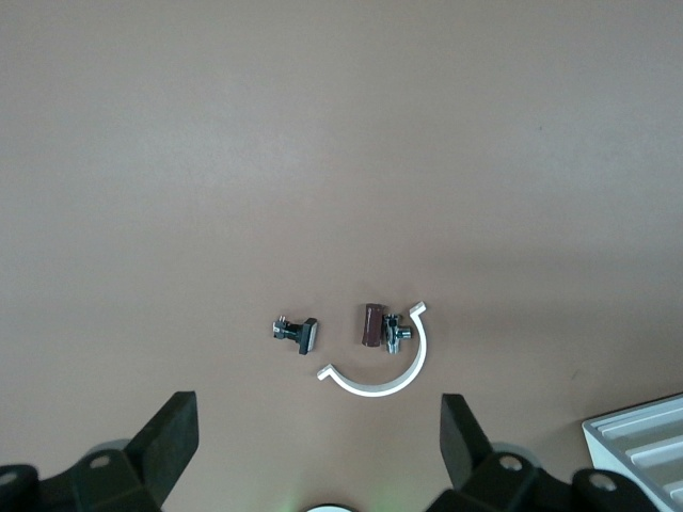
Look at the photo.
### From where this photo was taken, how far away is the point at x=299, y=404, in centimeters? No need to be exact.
Approx. 67 cm.

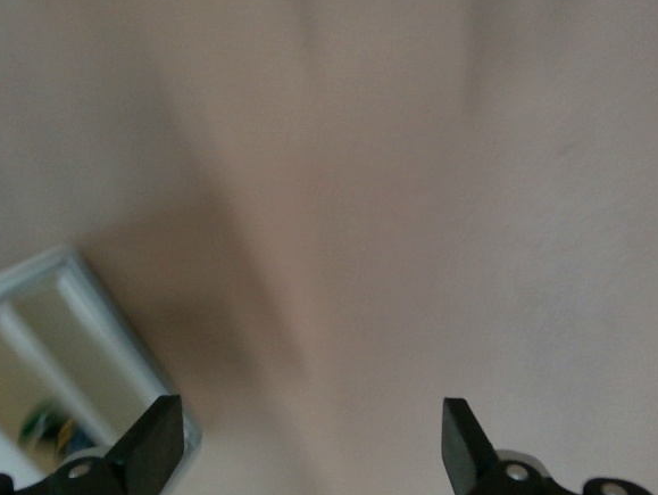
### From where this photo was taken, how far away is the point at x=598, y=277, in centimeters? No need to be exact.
Approx. 27 cm.

